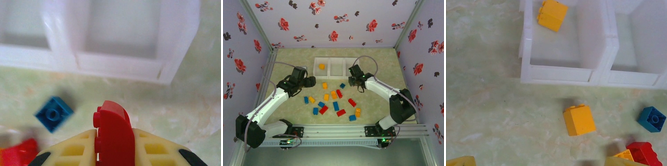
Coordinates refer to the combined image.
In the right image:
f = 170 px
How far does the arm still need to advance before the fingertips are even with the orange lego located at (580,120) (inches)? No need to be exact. 5
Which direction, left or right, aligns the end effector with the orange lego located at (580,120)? right
